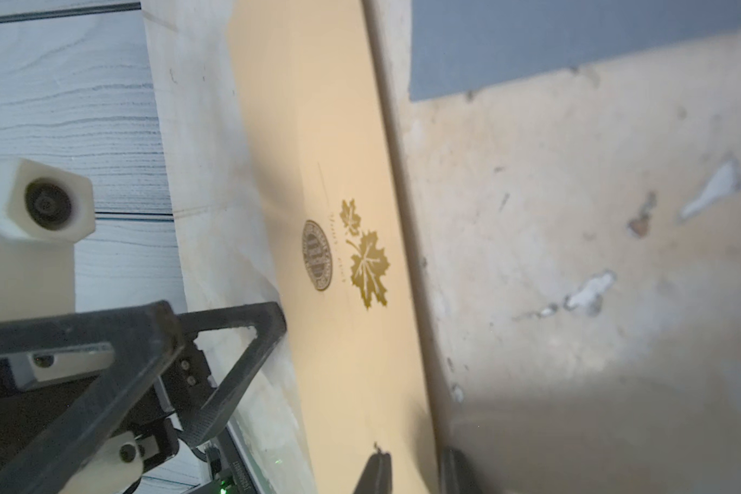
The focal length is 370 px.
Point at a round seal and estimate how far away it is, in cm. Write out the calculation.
Pixel: (314, 240)
Edges: (310, 220), (324, 289)
Size in pixels = √((324 - 310)² + (289 - 220)²) = 70 px
Real size ≈ 2.4 cm
Distance from the camera = focal length · real size / size in pixels = 370 · 2.4 / 70 = 12.7 cm
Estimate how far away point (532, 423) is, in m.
0.071
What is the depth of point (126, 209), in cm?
45.2
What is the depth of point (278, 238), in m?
0.160
